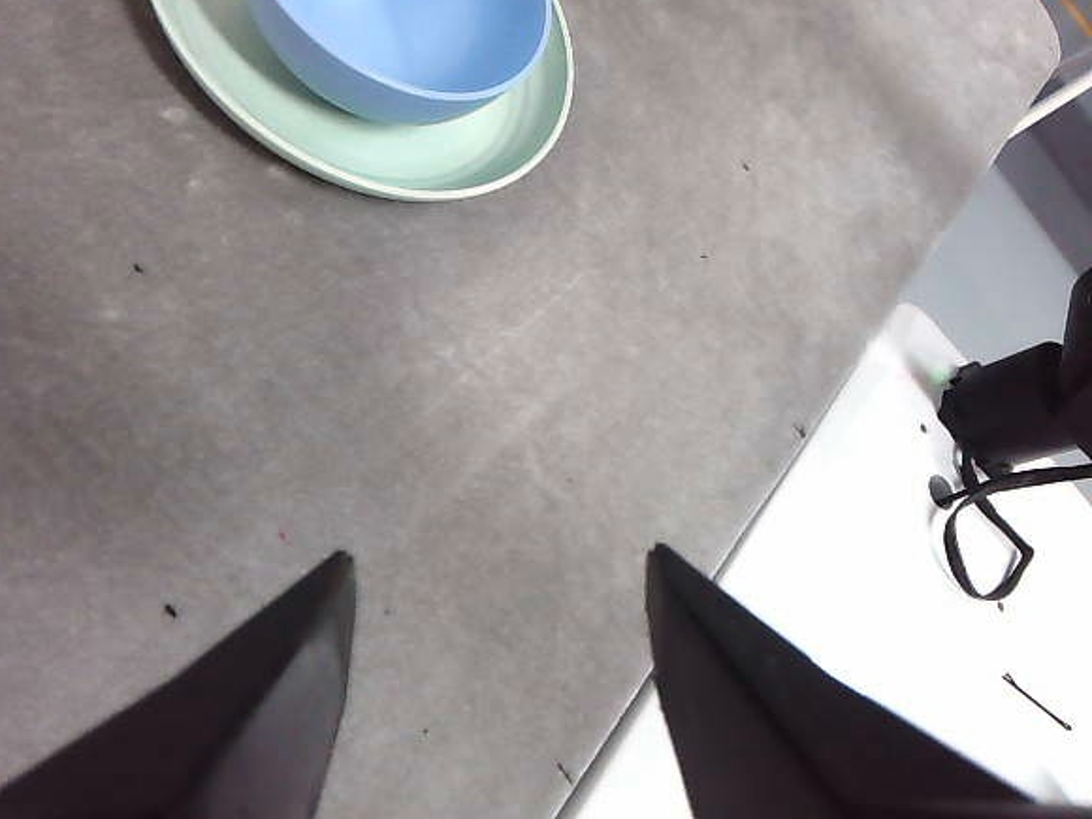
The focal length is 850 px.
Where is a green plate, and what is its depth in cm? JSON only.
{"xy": [471, 155], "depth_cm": 40.3}
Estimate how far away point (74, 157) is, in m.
0.31
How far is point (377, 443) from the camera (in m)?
0.34
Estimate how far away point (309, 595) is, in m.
0.10
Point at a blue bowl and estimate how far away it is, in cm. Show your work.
Position in the image: (407, 17)
Opposite edges: (255, 19), (550, 19)
Span in the image = 550 − 255 = 295 px
Real span ≈ 13.0 cm
Depth = focal length × real span / span in the image = 850 × 13.0 / 295 = 37.5 cm
